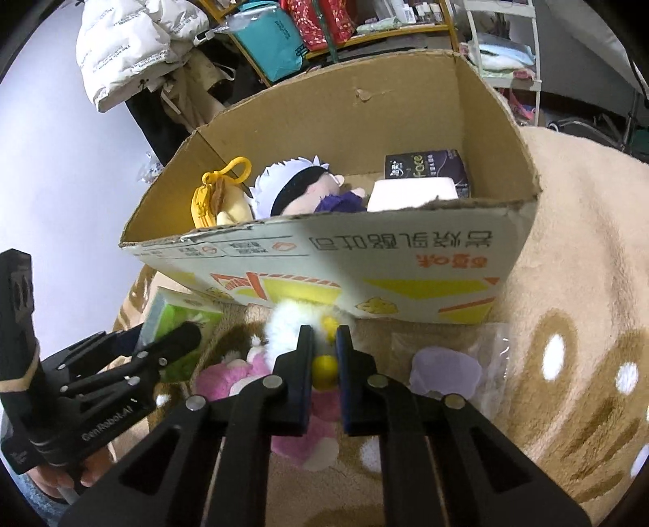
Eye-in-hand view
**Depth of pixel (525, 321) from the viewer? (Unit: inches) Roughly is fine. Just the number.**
5

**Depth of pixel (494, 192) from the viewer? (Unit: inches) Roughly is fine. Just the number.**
4

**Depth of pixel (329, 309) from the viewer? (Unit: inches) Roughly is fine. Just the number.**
5

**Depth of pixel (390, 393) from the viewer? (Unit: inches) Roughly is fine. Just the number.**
3

